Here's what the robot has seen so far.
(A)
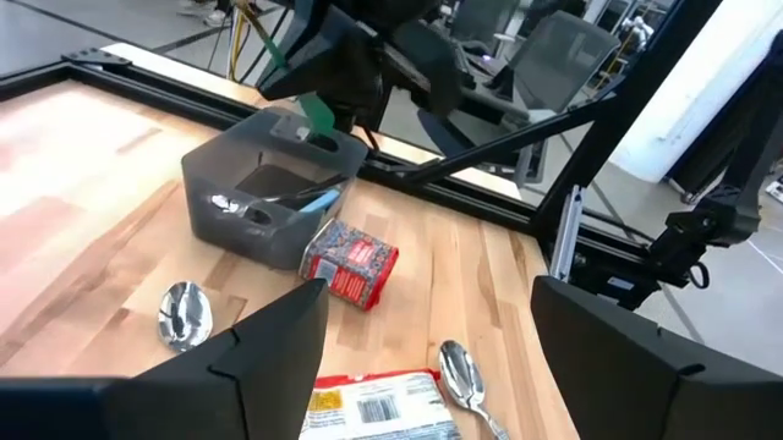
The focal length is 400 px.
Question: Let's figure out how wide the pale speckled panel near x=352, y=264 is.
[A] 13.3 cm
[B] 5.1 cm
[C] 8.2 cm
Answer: [C]

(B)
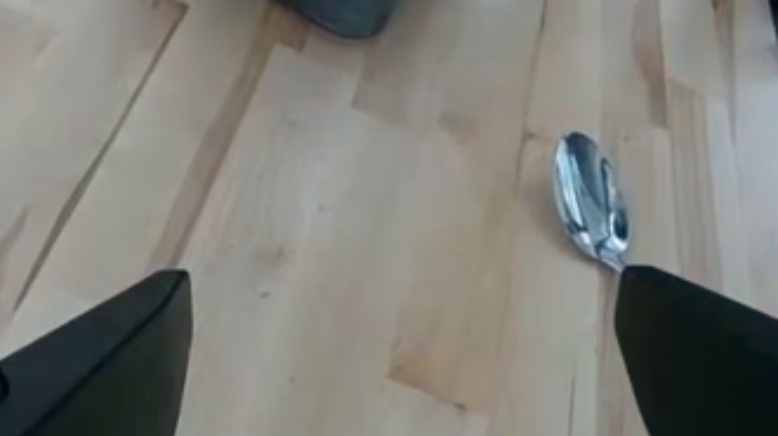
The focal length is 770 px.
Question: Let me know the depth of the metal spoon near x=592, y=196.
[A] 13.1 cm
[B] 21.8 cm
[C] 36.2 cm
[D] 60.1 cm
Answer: [C]

